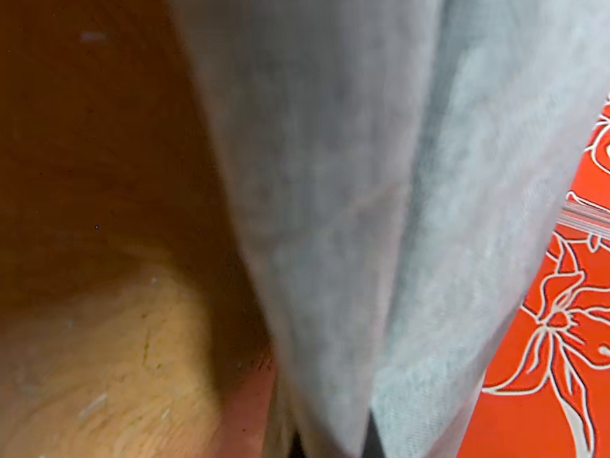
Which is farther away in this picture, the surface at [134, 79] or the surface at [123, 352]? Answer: the surface at [123, 352]
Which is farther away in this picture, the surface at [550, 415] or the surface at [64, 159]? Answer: the surface at [550, 415]
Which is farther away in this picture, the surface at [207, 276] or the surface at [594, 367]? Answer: the surface at [594, 367]
